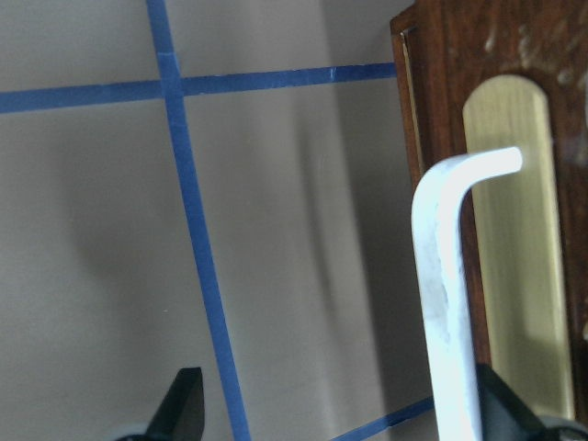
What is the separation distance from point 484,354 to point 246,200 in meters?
0.149

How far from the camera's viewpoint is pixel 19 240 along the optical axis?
212 millimetres

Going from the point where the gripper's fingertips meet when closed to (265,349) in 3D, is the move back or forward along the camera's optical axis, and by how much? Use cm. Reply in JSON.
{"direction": "forward", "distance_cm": 10.4}

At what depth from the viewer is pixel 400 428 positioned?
1.002 ft

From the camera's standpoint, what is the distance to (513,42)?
0.187 m

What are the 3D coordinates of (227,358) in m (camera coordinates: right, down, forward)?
(-0.041, 0.082, 0.255)

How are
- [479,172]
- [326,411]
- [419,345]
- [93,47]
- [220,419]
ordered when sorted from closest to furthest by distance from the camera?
[479,172]
[93,47]
[220,419]
[326,411]
[419,345]

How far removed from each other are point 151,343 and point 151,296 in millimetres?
26

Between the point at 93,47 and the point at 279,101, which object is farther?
the point at 279,101

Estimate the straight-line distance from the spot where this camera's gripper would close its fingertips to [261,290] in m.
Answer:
0.107

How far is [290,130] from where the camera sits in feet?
0.862

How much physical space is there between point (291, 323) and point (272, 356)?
2.3 cm

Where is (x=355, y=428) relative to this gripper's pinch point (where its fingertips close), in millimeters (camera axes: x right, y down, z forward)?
(28, 84, 131)

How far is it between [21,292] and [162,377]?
0.086m

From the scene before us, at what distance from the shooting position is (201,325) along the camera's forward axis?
0.814ft

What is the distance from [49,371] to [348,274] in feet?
0.590

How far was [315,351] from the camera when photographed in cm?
27.7

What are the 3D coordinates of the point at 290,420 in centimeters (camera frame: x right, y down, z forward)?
(-0.4, 12.7, 27.3)

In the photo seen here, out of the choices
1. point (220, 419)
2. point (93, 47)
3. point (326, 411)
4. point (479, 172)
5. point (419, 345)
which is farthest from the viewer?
point (419, 345)

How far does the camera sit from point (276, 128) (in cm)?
25.9

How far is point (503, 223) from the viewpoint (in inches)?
6.51

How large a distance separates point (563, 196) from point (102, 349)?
22.9cm

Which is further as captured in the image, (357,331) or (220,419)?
(357,331)

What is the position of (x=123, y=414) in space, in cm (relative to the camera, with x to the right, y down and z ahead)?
(-9.5, 10.6, 23.5)

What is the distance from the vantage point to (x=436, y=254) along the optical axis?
0.134 m

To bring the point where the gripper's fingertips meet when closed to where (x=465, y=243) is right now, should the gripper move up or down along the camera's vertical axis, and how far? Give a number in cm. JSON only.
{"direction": "up", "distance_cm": 4.7}

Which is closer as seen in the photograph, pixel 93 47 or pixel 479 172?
pixel 479 172
